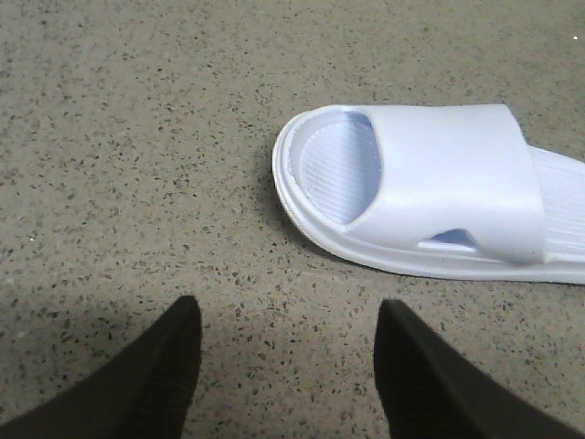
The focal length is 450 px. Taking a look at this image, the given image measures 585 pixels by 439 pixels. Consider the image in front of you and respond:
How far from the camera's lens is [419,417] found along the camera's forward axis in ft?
0.282

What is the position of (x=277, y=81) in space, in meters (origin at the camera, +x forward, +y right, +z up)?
(0.284, -0.010, 0.075)

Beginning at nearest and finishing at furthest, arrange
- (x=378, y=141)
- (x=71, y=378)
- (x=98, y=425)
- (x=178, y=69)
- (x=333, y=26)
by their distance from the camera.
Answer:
(x=98, y=425), (x=71, y=378), (x=378, y=141), (x=178, y=69), (x=333, y=26)

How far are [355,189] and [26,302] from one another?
5.91 inches

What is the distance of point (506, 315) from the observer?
9.64 inches

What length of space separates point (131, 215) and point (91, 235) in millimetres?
19

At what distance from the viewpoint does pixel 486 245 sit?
21.5 cm

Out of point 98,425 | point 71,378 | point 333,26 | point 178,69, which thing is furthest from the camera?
point 333,26

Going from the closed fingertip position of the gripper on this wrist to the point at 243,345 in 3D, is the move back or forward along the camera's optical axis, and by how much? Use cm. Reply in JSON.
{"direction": "forward", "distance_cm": 8.0}

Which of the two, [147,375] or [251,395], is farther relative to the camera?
[251,395]

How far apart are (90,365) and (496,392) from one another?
152 mm

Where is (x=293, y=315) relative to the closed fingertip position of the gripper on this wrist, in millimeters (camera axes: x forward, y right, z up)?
(93, 1, -20)

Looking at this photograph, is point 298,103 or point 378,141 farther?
point 298,103

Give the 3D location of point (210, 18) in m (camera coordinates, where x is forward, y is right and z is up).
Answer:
(0.294, -0.053, 0.119)

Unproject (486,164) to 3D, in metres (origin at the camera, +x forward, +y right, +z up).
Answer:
(0.222, 0.095, 0.018)

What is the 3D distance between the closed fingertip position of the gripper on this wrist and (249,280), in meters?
0.097

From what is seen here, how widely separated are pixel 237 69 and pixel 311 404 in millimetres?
193

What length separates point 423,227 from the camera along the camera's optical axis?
208 millimetres

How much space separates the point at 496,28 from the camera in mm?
397

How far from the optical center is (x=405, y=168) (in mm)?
216

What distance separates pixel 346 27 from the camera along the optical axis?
1.093ft

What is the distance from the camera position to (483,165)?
0.726 feet

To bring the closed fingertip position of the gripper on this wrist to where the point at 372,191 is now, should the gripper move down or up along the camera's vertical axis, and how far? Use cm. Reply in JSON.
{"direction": "up", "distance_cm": 3.8}

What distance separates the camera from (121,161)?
22.3 centimetres

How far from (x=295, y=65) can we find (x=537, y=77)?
21.6cm

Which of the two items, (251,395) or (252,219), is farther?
(252,219)

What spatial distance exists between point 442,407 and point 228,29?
10.68 inches
